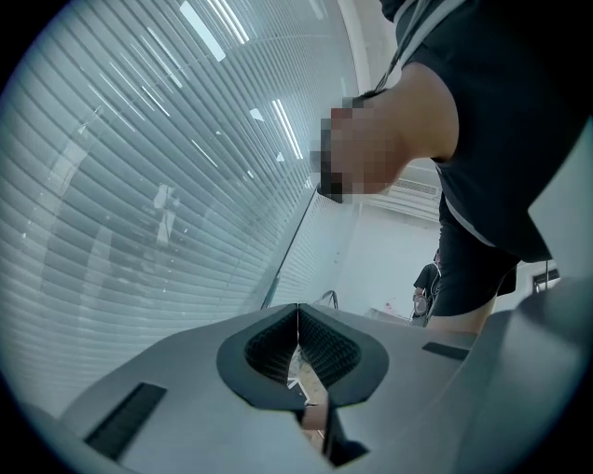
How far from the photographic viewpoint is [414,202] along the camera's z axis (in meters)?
2.105

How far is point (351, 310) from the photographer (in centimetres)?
217.2

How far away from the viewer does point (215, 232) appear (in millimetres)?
266

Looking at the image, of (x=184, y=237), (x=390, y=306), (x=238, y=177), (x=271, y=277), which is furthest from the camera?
(x=390, y=306)

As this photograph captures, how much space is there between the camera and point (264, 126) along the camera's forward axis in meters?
0.279

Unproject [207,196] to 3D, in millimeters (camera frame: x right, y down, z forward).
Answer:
(-163, -75, 228)

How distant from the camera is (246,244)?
35.2 centimetres

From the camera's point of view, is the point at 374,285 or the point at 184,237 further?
the point at 374,285

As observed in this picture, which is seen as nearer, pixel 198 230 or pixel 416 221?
pixel 198 230

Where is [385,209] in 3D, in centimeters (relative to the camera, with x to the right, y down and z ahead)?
(191.8, -59.7, 271.1)

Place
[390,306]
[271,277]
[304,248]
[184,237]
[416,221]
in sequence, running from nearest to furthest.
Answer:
1. [184,237]
2. [271,277]
3. [304,248]
4. [390,306]
5. [416,221]

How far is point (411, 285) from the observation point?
2.029 meters

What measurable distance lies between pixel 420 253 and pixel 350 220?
1813 mm

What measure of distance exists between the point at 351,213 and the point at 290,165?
1.428 meters

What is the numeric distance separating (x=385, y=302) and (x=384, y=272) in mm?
529

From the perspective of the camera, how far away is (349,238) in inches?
83.97

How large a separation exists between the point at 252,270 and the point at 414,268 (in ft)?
9.574

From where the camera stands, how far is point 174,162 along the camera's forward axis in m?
0.160

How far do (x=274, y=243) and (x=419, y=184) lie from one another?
8.889 feet

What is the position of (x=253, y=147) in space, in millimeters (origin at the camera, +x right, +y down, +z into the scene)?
(-97, -200, 278)

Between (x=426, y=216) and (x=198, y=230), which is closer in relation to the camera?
(x=198, y=230)

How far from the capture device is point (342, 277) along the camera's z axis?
2.414m

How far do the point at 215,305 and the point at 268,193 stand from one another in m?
0.326
